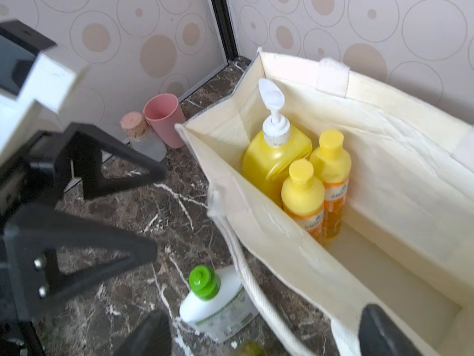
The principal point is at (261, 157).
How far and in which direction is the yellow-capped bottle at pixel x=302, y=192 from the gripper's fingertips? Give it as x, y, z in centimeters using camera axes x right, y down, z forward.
4.3, -1.1, 23.9

